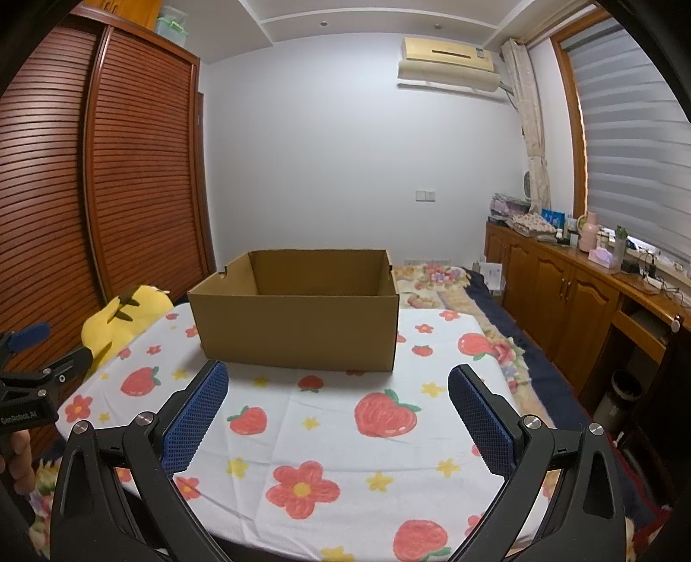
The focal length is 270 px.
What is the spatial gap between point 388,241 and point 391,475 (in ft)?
7.030

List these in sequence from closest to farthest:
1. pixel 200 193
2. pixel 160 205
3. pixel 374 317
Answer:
pixel 374 317 → pixel 160 205 → pixel 200 193

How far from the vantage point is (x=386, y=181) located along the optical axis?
2.047 m

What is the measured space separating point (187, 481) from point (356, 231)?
85.59 inches

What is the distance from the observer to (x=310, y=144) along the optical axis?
197.3cm

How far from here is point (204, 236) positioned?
1.350m

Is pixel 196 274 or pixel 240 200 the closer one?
pixel 196 274

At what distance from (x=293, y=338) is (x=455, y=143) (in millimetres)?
2227

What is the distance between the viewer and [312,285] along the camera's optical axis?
1.879ft

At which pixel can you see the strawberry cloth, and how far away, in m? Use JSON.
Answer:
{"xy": [345, 432], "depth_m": 0.271}

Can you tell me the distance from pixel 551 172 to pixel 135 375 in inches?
98.49

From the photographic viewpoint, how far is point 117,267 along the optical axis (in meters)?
0.728

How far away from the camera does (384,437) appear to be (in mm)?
260

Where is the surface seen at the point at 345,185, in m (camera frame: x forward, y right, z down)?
(2.084, 0.062, -0.835)

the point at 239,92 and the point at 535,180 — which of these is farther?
the point at 239,92

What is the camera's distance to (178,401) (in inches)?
2.83

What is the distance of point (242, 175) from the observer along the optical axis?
6.910 ft

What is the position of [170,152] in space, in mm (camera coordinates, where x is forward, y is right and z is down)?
(972, -804, -641)
